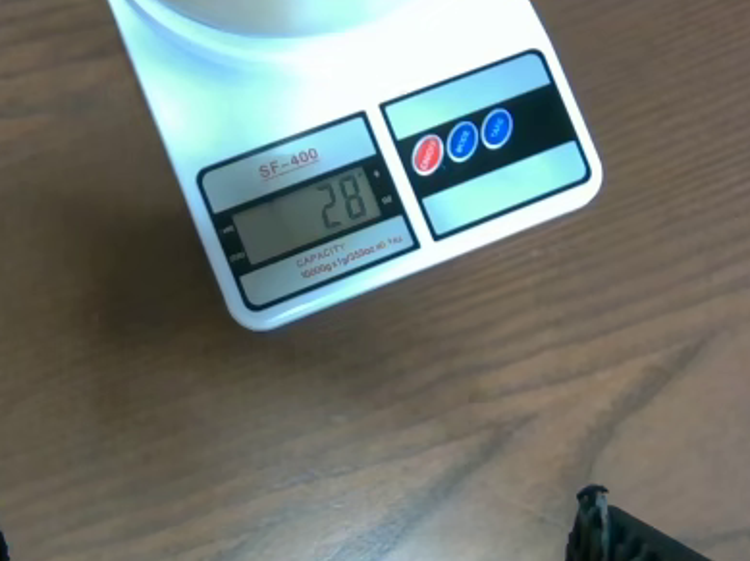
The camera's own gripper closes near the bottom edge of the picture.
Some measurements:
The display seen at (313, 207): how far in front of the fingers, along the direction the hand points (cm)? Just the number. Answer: 15.1
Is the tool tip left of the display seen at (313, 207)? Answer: yes
